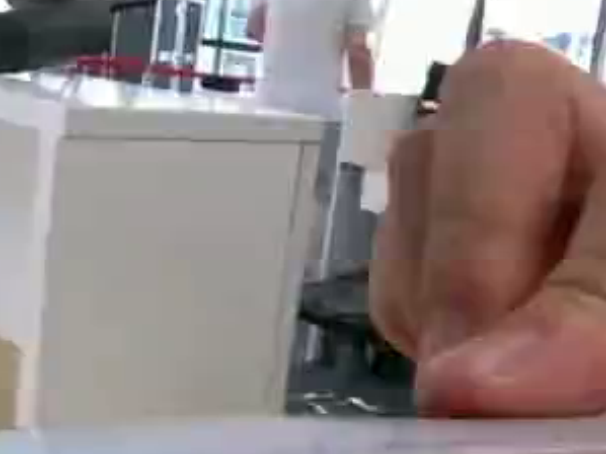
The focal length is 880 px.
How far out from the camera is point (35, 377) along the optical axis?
1.475 ft

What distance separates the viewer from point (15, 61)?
57.2 centimetres

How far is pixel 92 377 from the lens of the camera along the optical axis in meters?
0.475

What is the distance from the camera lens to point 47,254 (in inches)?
17.29

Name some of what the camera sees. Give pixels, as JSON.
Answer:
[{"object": "card", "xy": [272, 452]}]

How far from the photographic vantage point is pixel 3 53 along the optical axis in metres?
0.567

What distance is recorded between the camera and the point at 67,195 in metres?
0.440
